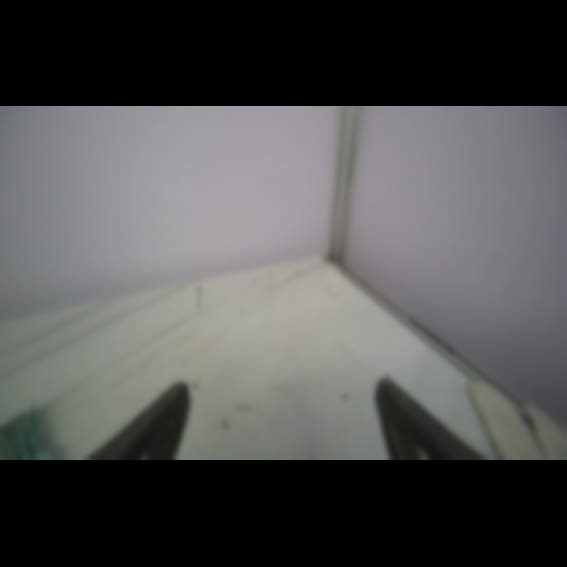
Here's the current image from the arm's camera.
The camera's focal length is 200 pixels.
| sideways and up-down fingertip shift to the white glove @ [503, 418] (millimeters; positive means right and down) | (+200, +98) |
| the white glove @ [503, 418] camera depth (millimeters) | 177 |
